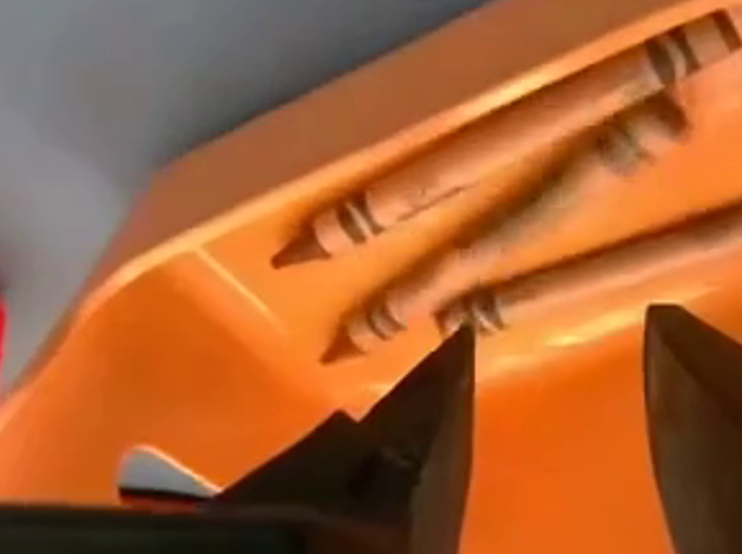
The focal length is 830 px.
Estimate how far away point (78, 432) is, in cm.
12.8
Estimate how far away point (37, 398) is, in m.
0.12
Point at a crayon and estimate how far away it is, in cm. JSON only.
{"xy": [558, 111], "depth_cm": 13.8}
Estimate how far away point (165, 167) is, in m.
0.15
